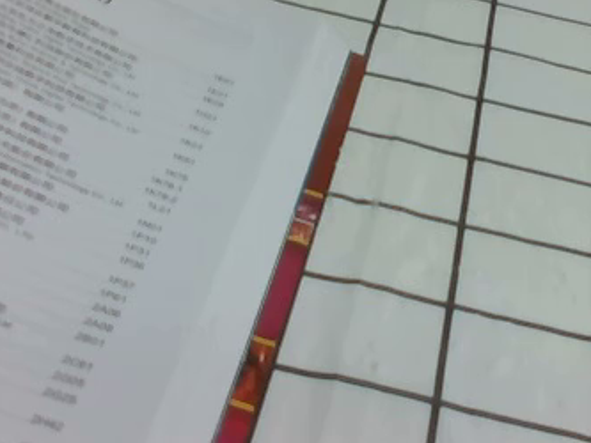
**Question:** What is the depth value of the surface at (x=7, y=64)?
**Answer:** 37.9 centimeters.

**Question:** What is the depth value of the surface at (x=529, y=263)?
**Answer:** 35.3 centimeters.

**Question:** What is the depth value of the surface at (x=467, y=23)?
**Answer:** 46.8 centimeters.

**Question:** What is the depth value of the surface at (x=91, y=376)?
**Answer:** 28.1 centimeters.

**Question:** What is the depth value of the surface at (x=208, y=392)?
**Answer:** 28.1 centimeters.

